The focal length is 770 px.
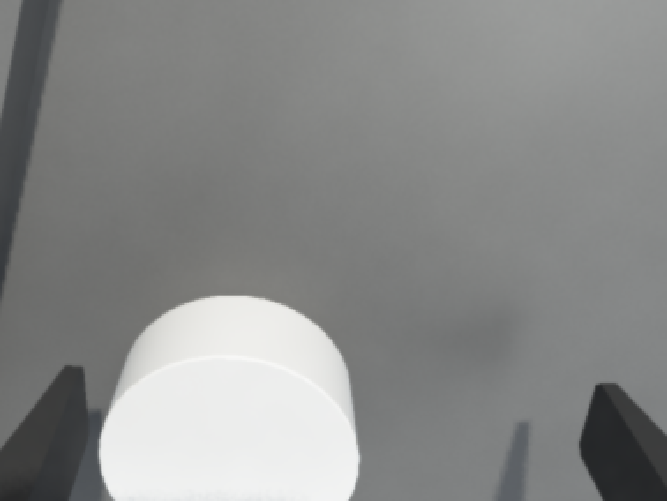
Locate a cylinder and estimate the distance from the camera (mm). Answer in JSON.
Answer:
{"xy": [232, 429], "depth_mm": 147}

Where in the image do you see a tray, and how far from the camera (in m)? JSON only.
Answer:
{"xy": [457, 210], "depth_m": 0.156}

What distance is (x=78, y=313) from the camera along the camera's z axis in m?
0.161

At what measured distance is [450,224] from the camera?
0.157 meters

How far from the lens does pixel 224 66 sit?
0.141 meters

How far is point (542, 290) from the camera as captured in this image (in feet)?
0.540

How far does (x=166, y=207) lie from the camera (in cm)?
15.2

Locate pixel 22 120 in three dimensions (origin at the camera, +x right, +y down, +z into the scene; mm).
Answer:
(-58, -24, 140)

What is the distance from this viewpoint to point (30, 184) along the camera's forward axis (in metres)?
0.148

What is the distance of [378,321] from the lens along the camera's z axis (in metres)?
0.166

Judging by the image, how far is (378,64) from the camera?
0.143 metres
